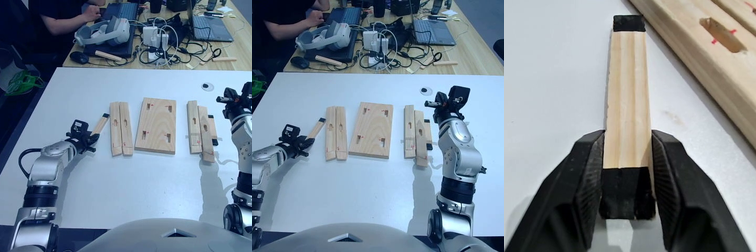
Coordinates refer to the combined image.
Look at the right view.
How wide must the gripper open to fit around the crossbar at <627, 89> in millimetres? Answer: 28
